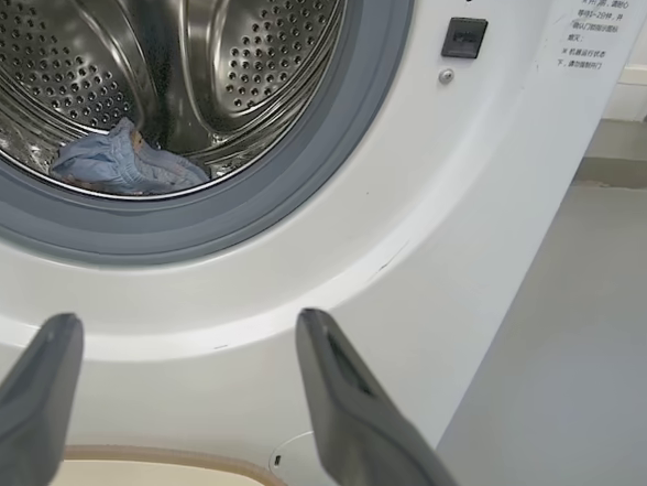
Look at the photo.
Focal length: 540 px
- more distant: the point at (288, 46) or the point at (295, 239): point at (288, 46)
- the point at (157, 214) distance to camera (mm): 362
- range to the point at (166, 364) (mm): 394
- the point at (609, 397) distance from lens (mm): 760
